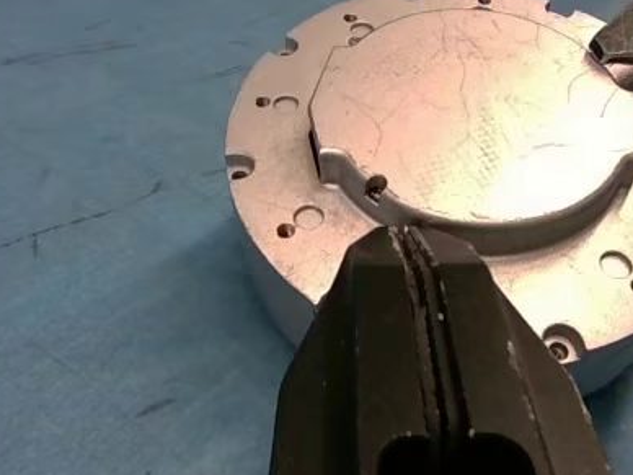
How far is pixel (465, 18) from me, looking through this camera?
Estimated at 14.2 cm.
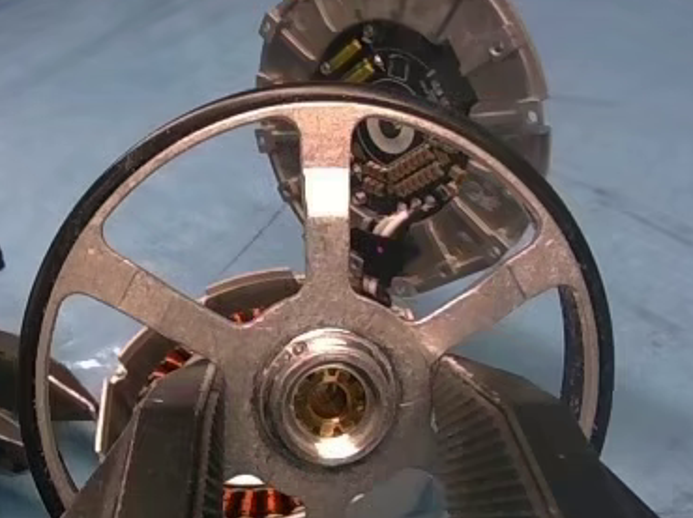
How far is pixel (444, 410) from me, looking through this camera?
Estimated at 8.8 cm.
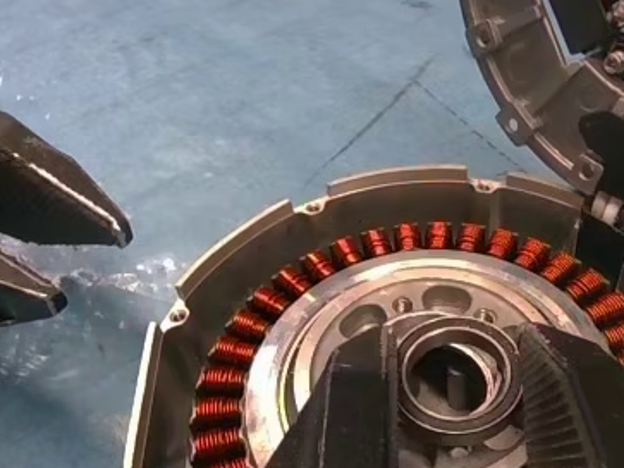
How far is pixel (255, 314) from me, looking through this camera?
Estimated at 12.5 cm.
